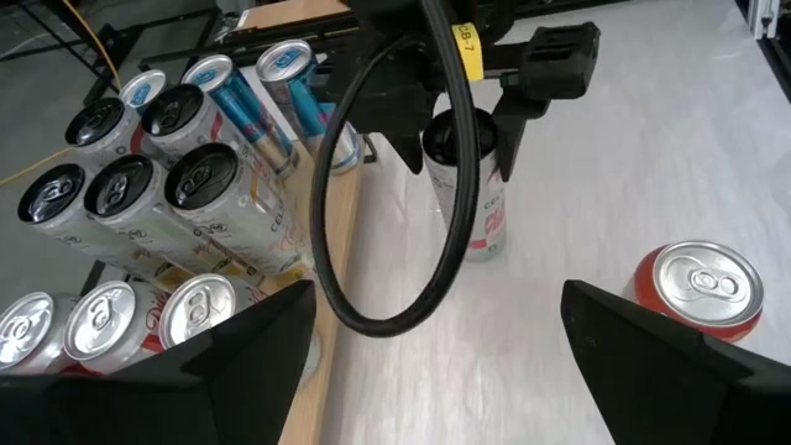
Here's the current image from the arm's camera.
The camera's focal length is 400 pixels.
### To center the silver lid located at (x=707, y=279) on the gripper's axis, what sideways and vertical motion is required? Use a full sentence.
In gripper coordinates, pointing the fingers straight at the silver lid located at (x=707, y=279) calls for a shift of 6.6 in to the right and 2.0 in down.

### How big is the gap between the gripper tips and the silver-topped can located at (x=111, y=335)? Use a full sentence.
From the fingertips, the distance to the silver-topped can located at (x=111, y=335) comes to 10.1 in.

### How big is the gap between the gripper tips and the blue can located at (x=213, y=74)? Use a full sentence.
From the fingertips, the distance to the blue can located at (x=213, y=74) comes to 13.4 in.

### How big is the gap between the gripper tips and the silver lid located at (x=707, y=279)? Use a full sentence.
From the fingertips, the distance to the silver lid located at (x=707, y=279) comes to 8.2 in.

